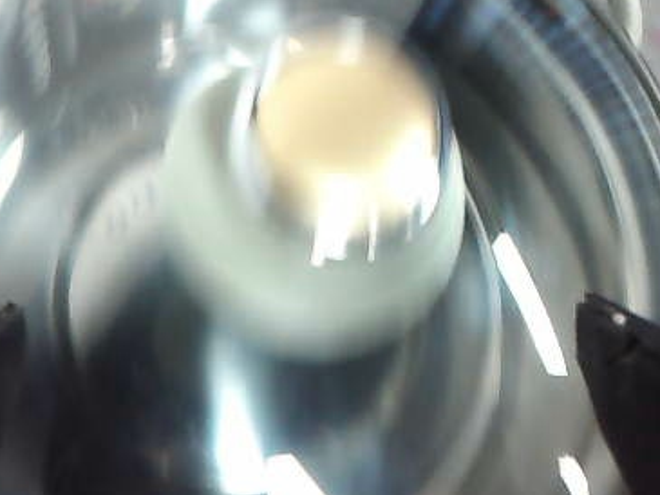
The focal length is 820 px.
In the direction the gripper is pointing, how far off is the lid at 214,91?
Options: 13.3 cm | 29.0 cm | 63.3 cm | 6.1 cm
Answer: 6.1 cm
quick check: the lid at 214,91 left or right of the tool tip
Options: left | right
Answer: left
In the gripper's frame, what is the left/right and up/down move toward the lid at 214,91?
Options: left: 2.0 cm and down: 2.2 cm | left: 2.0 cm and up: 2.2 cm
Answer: left: 2.0 cm and up: 2.2 cm
